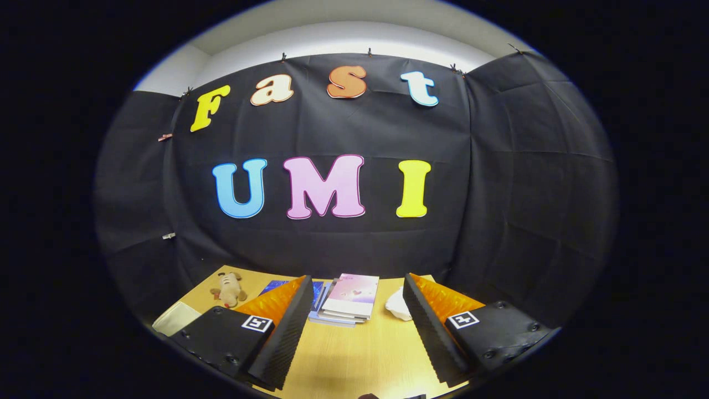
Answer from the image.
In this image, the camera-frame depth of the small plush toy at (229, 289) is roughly 21.9 inches.
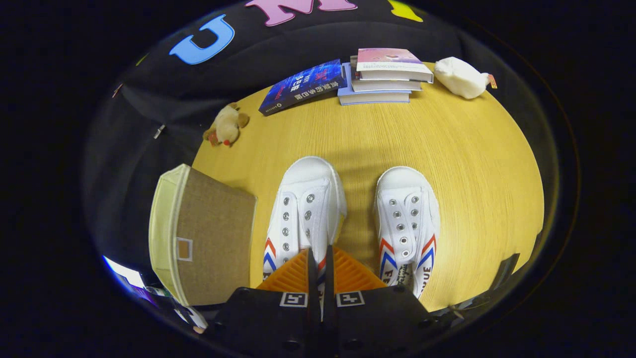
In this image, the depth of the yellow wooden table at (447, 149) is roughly 8.1 inches.
